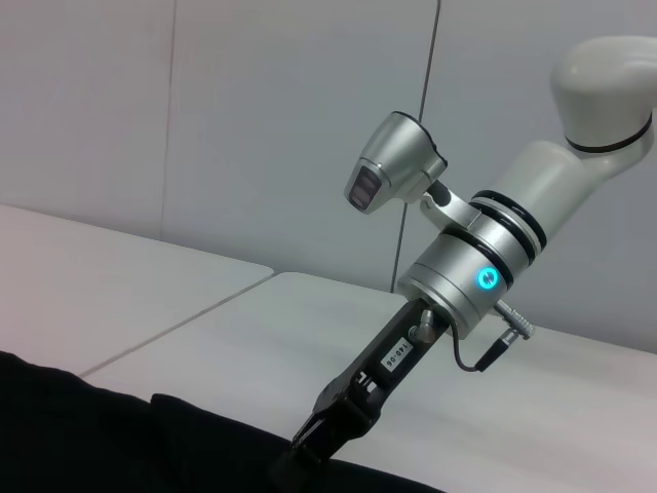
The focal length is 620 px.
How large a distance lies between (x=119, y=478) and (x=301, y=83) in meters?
0.625

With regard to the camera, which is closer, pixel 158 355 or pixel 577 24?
pixel 158 355

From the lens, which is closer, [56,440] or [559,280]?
[56,440]

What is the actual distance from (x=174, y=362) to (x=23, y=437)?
6.42 inches

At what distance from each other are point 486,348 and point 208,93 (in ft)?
1.760

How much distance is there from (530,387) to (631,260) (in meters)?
0.282

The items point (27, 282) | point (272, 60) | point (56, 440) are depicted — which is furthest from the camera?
point (272, 60)

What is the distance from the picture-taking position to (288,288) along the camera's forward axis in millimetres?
834

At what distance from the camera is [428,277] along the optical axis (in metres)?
0.411

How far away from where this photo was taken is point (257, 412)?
506 millimetres

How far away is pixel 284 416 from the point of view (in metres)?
0.505

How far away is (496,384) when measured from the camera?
615 mm

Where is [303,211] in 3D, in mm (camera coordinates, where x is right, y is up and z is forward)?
(-27, 58, 920)

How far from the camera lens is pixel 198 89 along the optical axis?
3.049 feet

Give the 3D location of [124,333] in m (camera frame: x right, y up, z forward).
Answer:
(-0.196, -0.083, 0.626)

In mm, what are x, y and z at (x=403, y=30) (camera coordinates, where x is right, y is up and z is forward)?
(108, 290, 830)

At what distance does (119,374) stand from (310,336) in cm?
21.4

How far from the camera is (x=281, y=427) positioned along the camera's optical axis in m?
0.488

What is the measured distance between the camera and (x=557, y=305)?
0.831 m

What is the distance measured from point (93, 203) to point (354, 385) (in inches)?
30.17

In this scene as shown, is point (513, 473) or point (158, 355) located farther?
point (158, 355)

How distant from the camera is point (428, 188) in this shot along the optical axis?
443 millimetres

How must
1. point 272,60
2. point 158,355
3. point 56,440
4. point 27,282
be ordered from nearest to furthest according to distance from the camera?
point 56,440 < point 158,355 < point 27,282 < point 272,60
